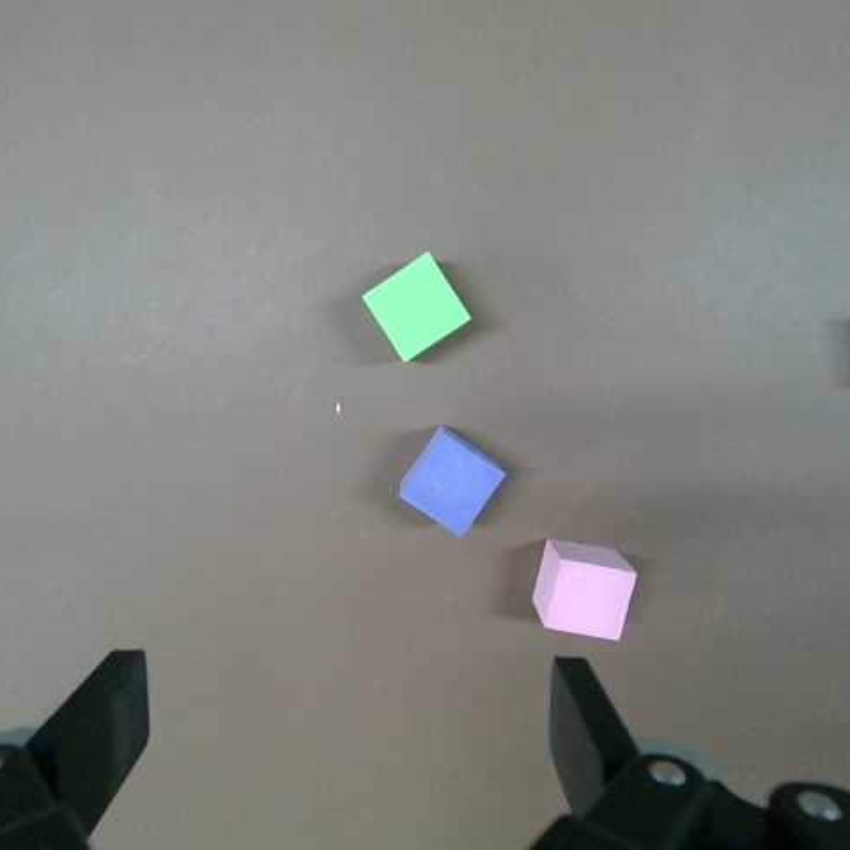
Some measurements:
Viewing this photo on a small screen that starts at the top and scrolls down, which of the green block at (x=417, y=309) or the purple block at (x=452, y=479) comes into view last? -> the purple block
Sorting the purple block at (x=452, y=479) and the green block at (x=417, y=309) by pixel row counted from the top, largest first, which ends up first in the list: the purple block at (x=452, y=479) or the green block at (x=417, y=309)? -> the purple block
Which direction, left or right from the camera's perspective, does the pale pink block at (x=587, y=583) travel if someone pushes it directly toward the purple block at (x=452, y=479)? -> left
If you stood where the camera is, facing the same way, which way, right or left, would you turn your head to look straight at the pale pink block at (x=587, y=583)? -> right
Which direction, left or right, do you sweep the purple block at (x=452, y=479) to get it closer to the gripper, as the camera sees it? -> left
